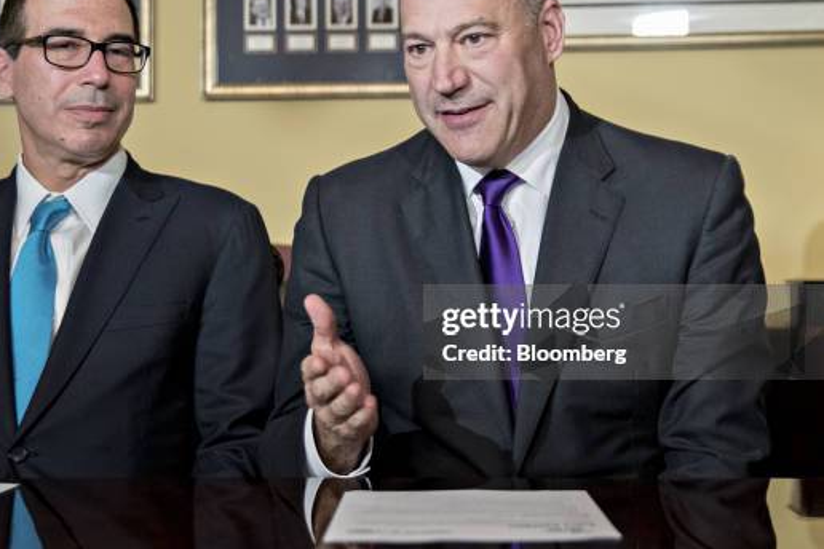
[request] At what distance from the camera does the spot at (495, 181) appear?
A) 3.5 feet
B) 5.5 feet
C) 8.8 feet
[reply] B
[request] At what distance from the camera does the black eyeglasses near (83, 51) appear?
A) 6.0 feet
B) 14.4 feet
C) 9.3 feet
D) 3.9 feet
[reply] A
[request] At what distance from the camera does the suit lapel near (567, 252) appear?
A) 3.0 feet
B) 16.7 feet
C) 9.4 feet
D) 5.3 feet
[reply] D
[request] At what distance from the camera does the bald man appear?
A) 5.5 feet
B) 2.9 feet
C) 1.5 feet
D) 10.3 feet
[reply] A
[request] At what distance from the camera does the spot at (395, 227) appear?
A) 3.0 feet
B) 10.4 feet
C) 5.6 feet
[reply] C
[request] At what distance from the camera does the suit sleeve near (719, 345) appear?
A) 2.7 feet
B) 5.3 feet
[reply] B
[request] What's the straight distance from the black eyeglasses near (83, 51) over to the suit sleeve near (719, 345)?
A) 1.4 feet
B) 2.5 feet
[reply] B
